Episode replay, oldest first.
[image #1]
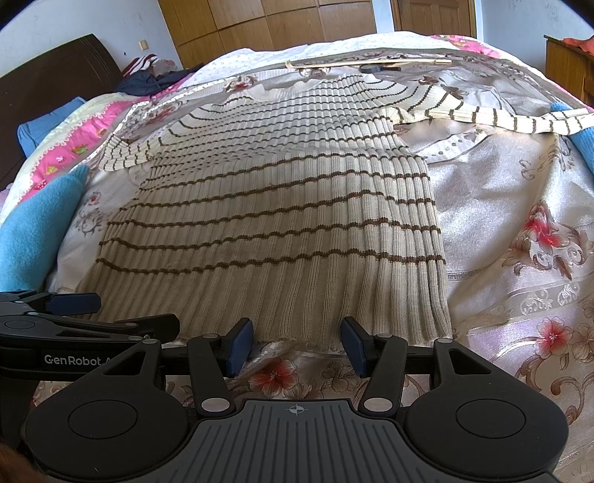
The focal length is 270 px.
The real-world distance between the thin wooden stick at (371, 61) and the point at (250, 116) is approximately 41.5 cm.
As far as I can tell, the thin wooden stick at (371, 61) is 56.7 cm from the camera.
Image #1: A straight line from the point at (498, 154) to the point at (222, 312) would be 31.1 cm long.
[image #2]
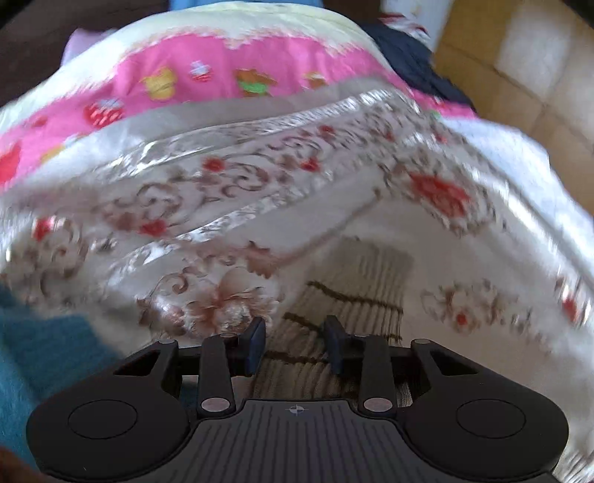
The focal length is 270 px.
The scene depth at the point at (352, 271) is 20.0 cm.
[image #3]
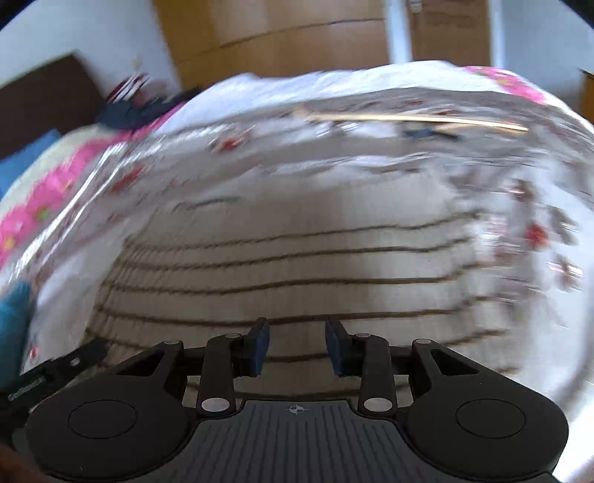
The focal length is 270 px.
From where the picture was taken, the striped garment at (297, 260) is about 23.1 cm away.
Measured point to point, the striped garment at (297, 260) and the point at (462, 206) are 16.9 cm apart.
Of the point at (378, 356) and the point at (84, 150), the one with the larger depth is the point at (84, 150).
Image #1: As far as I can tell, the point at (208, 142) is 37.9 cm from the camera.
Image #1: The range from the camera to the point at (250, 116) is 40.4 cm.
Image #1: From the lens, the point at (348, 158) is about 23.3 cm away.
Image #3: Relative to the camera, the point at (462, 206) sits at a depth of 23.3 cm.
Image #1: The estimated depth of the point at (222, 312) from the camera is 17.6 cm.
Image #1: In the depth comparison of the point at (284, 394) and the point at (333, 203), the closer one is the point at (284, 394).
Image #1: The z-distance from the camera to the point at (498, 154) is 22.9 cm.
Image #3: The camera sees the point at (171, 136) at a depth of 57.3 cm.
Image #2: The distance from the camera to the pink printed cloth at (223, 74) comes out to 29.7 cm.
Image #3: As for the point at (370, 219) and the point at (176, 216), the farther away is the point at (176, 216).
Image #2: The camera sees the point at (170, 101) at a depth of 24.9 cm.
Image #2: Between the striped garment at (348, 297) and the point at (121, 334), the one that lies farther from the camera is the striped garment at (348, 297).
